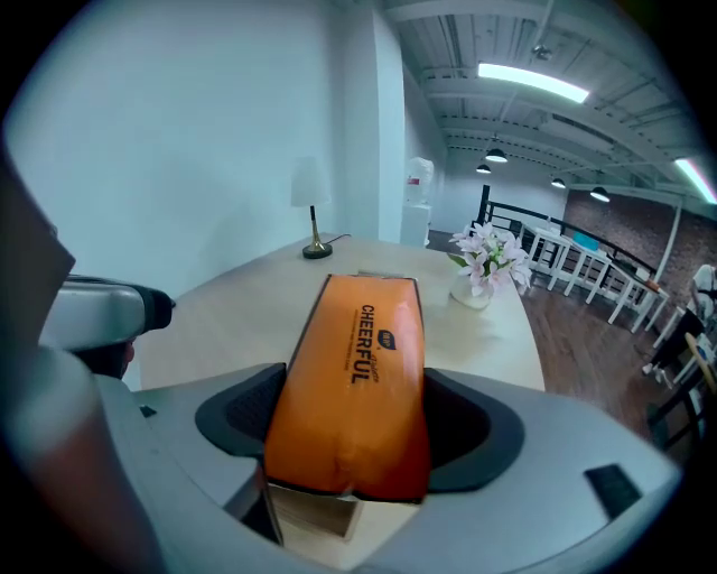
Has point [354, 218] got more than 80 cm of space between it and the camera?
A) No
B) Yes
B
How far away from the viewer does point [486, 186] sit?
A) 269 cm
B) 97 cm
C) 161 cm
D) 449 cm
A
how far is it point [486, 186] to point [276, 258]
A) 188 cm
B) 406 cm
B
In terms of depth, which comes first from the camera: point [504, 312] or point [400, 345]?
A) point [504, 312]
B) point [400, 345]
B
